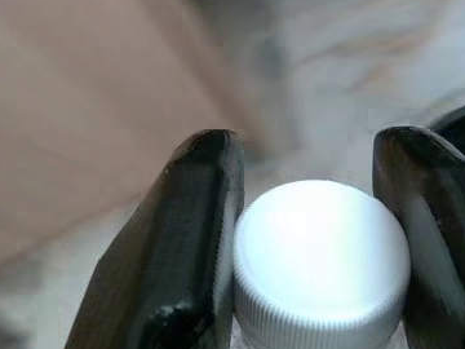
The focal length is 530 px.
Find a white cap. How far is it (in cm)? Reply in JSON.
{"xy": [320, 250], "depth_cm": 7.7}
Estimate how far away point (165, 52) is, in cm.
48.3
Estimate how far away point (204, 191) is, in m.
0.070
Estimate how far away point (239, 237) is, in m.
0.078
